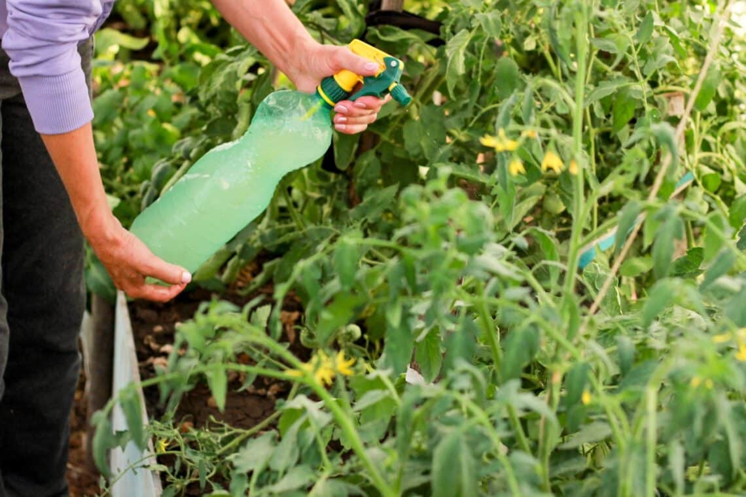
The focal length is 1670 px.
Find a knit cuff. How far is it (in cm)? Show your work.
Position in the image: (57, 101)
Edges: (21, 89), (92, 111)
Apparent size = sqrt((92 - 21)^2 + (111 - 89)^2) = 74 px
Physical size ≈ 7.6 cm
Distance = focal length * physical size / apparent size = 1670 * 7.6 / 74 = 171.5 cm
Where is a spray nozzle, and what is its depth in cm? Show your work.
Position in the image: (368, 83)
Edges: (316, 89), (403, 71)
Apparent size = sqrt((403 - 316)^2 + (89 - 71)^2) = 89 px
Physical size ≈ 9.6 cm
Distance = focal length * physical size / apparent size = 1670 * 9.6 / 89 = 180.1 cm
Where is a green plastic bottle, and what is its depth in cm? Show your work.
Position in the image: (254, 165)
Edges: (151, 250), (389, 56)
Apparent size = sqrt((389 - 151)^2 + (250 - 56)^2) = 307 px
Physical size ≈ 35.5 cm
Distance = focal length * physical size / apparent size = 1670 * 35.5 / 307 = 193.1 cm
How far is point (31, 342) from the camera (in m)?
2.162
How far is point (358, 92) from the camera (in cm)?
184.5
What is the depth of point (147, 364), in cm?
240.3
